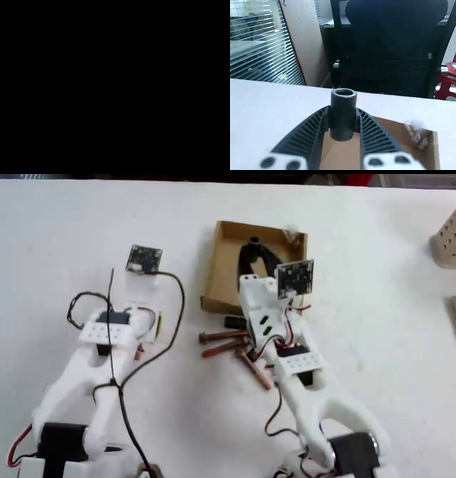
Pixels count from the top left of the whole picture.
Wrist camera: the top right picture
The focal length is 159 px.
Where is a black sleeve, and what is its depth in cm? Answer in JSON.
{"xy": [343, 118], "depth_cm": 11.9}
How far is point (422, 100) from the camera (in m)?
0.377
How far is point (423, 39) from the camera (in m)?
0.596
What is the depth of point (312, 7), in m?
1.339
